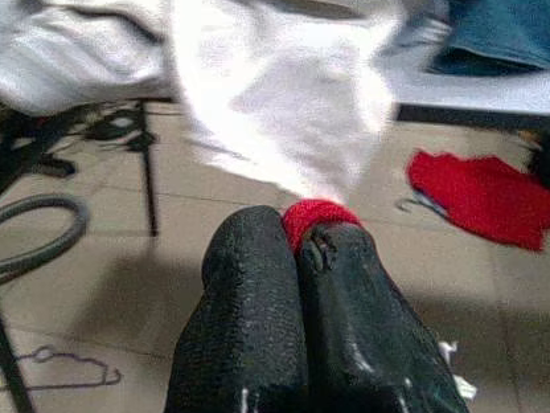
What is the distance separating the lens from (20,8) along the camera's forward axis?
16.00 inches

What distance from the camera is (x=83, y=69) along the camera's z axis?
1.244ft

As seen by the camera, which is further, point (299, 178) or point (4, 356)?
point (4, 356)

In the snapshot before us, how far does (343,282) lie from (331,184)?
0.339m

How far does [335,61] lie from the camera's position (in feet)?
1.325

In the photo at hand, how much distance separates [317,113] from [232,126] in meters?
0.065

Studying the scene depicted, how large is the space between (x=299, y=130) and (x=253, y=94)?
4.5cm

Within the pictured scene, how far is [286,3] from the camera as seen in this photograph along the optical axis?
42.5 centimetres

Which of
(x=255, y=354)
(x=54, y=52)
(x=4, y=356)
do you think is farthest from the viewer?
(x=4, y=356)

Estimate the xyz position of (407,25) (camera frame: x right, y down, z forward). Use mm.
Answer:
(121, -164, 496)

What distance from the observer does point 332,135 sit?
0.403 m

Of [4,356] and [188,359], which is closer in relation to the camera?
[188,359]

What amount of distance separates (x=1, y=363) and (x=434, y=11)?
0.791m

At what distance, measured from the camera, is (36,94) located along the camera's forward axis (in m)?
0.372

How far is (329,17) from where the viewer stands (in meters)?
0.434

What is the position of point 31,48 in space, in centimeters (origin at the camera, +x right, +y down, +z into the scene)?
(-17.1, -11.1, 36.9)

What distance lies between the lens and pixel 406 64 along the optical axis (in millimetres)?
483

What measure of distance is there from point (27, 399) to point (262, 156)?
0.760 m

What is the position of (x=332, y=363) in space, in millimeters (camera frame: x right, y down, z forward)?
(6, 17, 61)

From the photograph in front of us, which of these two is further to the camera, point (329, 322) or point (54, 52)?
point (54, 52)

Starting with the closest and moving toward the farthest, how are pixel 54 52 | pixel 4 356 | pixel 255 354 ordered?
pixel 255 354, pixel 54 52, pixel 4 356

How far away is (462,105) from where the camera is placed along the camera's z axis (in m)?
0.421

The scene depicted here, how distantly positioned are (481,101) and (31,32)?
342mm
